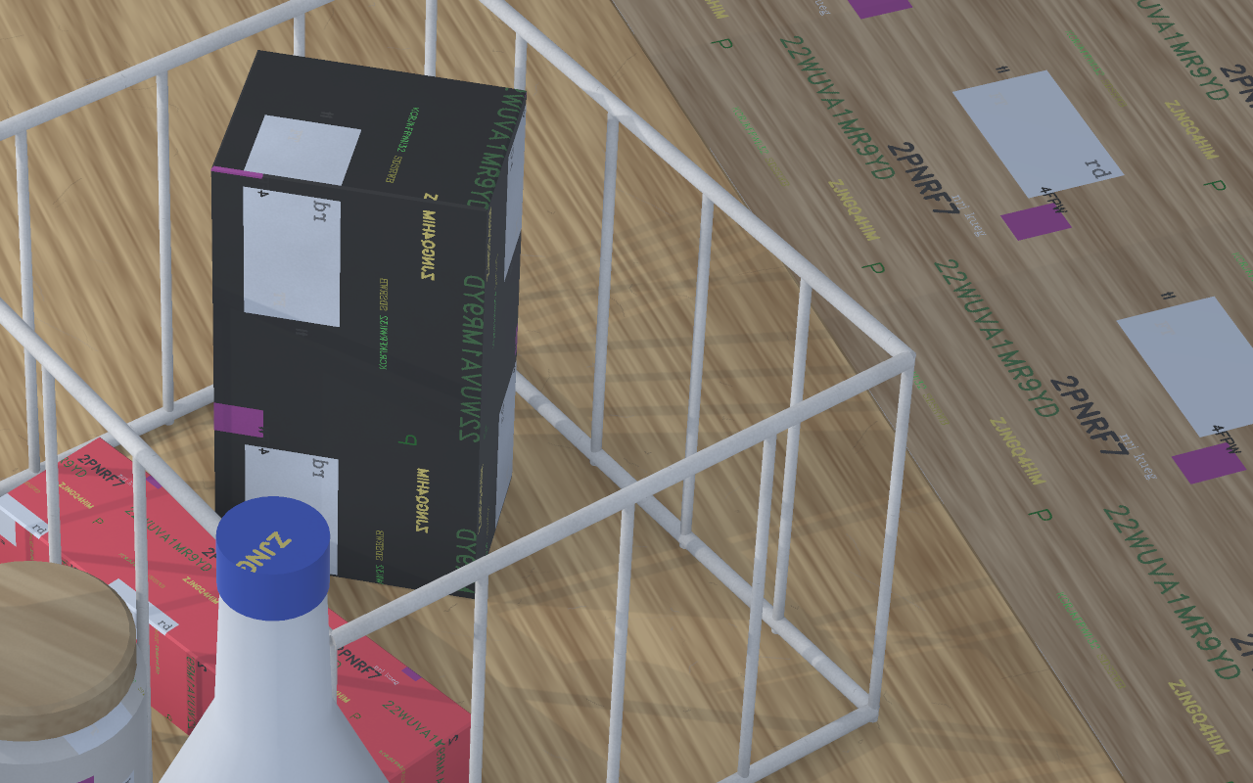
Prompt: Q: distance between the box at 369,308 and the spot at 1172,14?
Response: around 1.53 m

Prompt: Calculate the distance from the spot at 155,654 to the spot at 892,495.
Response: around 0.25 m

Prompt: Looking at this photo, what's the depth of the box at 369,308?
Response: around 1.77 m

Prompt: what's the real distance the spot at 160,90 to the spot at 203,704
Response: around 0.21 m

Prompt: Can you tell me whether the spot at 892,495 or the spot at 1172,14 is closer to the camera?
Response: the spot at 892,495

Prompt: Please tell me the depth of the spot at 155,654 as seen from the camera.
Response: around 1.78 m

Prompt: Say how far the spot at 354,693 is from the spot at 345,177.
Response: around 0.17 m

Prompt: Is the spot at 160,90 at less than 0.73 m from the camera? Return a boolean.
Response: false

